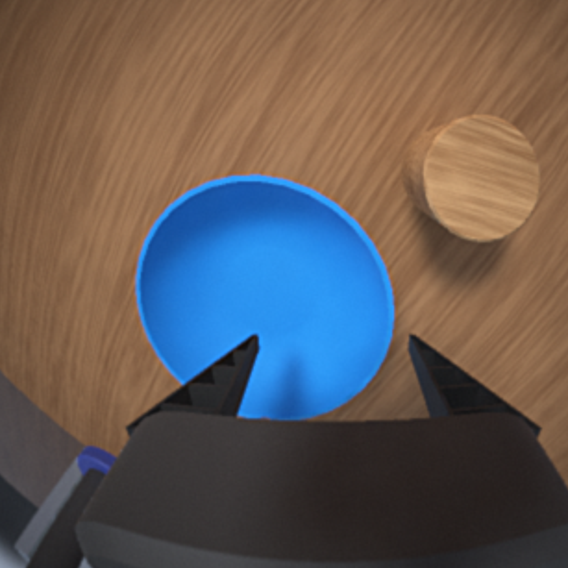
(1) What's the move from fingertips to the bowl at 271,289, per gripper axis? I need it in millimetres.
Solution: left: 40, then up: 8, then forward: 55
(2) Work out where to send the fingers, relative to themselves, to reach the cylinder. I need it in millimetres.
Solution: right: 58, then up: 82, then back: 14
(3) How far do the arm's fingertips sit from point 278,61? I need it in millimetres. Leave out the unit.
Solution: 164
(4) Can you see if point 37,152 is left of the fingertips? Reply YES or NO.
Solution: YES.
